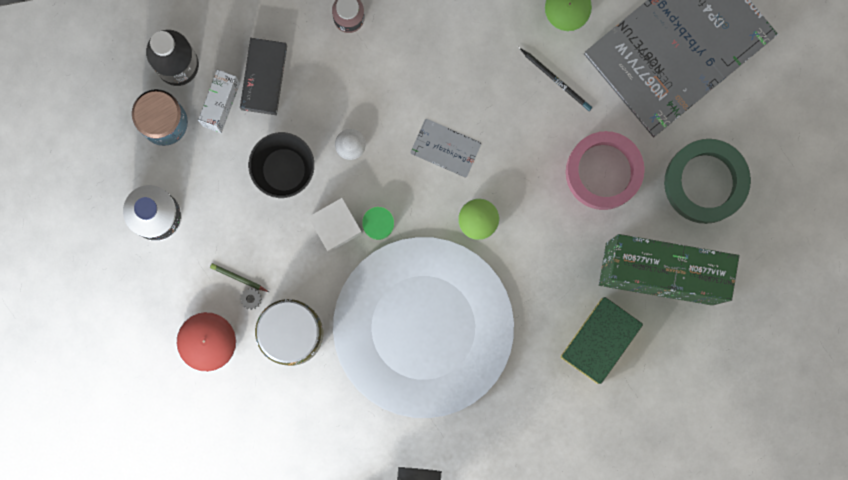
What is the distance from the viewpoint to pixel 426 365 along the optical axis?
11.577 feet

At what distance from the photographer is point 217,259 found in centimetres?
353.9

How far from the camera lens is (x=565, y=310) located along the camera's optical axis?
3.539 m

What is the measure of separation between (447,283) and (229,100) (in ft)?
1.286

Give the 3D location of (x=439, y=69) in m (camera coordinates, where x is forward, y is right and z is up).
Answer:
(3.556, 0.022, 0.237)

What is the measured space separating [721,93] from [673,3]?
0.468 ft

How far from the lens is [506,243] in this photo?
3543 millimetres

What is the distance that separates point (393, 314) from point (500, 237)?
18.3 cm

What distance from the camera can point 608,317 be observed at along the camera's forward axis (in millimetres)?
3499

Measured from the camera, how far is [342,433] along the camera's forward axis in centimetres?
352.7

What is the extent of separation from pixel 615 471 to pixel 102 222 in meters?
0.789

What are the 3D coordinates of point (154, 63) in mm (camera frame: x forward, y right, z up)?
(3399, -358, 235)

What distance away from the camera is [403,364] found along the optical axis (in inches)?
138.92

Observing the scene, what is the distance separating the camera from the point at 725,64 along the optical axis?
3534 millimetres
